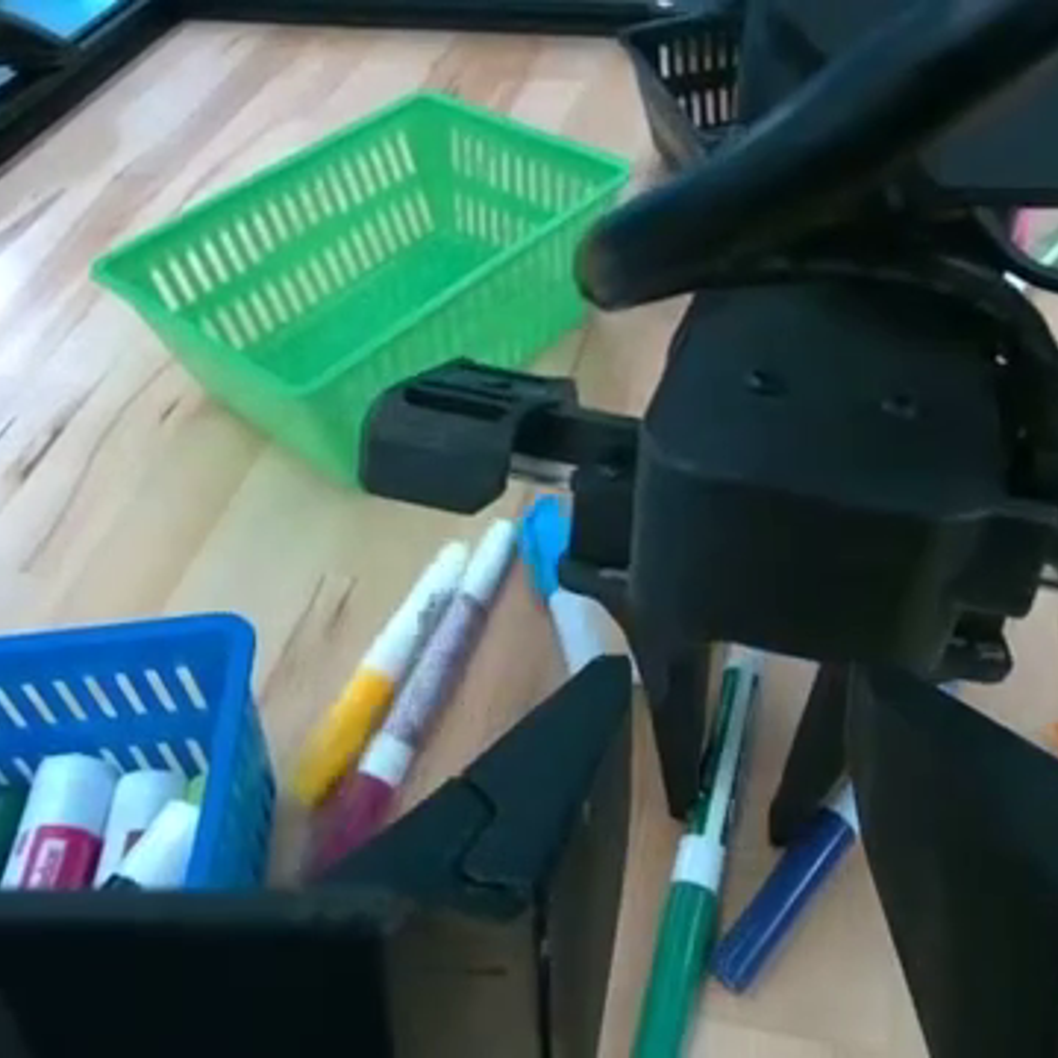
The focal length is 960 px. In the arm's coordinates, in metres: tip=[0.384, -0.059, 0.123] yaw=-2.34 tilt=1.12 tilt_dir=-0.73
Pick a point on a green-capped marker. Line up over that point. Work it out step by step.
Green-capped marker: at (689, 927)
Going straight down, the gripper lands at: (750, 1050)
Offset right in the image: about -0.012 m
Offset up in the image: about 0.024 m
Image right, in the arm's axes = (cos(yaw), sin(yaw)) = (cos(-2.34), sin(-2.34)) = (-0.696, -0.718)
Image up, in the arm's axes = (-sin(yaw), cos(yaw)) = (0.718, -0.696)
Move = offset right * image right + offset up * image up = -0.012 * (-0.696, -0.718) + 0.024 * (0.718, -0.696) = (0.026, -0.008) m
Goal = tip + move = (0.384, -0.059) + (0.026, -0.008) = (0.410, -0.067) m
Length of the move = sqrt(0.026^2 + (-0.008)^2) = 0.027 m
Lined up to begin with (within 0.02 m)? 0.027 >= 0.02, so no
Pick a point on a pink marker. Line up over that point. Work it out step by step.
Pink marker: at (374, 774)
Going straight down, the gripper lands at: (750, 1050)
Offset right in the image: about -0.093 m
Offset up in the image: about 0.064 m
Image right, in the arm's axes = (cos(yaw), sin(yaw)) = (cos(-2.34), sin(-2.34)) = (-0.696, -0.718)
Image up, in the arm's axes = (-sin(yaw), cos(yaw)) = (0.718, -0.696)
Move = offset right * image right + offset up * image up = -0.093 * (-0.696, -0.718) + 0.064 * (0.718, -0.696) = (0.111, 0.022) m
Goal = tip + move = (0.384, -0.059) + (0.111, 0.022) = (0.495, -0.037) m
Length of the move = sqrt(0.111^2 + 0.022^2) = 0.113 m
Lined up to begin with (within 0.02 m)? 0.113 >= 0.02, so no
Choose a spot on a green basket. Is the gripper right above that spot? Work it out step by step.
Green basket: at (368, 265)
Going straight down, the gripper lands at: (750, 1050)
Offset right in the image: about -0.136 m
Offset up in the image: about 0.283 m
Image right, in the arm's axes = (cos(yaw), sin(yaw)) = (cos(-2.34), sin(-2.34)) = (-0.696, -0.718)
Image up, in the arm's axes = (-sin(yaw), cos(yaw)) = (0.718, -0.696)
Move = offset right * image right + offset up * image up = -0.136 * (-0.696, -0.718) + 0.283 * (0.718, -0.696) = (0.298, -0.099) m
Goal = tip + move = (0.384, -0.059) + (0.298, -0.099) = (0.682, -0.158) m
Length of the move = sqrt(0.298^2 + (-0.099)^2) = 0.314 m
Lined up (within 0.02 m)? 0.314 >= 0.02, so no
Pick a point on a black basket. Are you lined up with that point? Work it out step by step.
Black basket: at (683, 48)
Going straight down, the gripper lands at: (750, 1050)
Offset right in the image: about -0.006 m
Offset up in the image: about 0.407 m
Image right, in the arm's axes = (cos(yaw), sin(yaw)) = (cos(-2.34), sin(-2.34)) = (-0.696, -0.718)
Image up, in the arm's axes = (-sin(yaw), cos(yaw)) = (0.718, -0.696)
Move = offset right * image right + offset up * image up = -0.006 * (-0.696, -0.718) + 0.407 * (0.718, -0.696) = (0.296, -0.279) m
Goal = tip + move = (0.384, -0.059) + (0.296, -0.279) = (0.680, -0.338) m
Length of the move = sqrt(0.296^2 + (-0.279)^2) = 0.407 m
Lined up (within 0.02 m)? 0.407 >= 0.02, so no
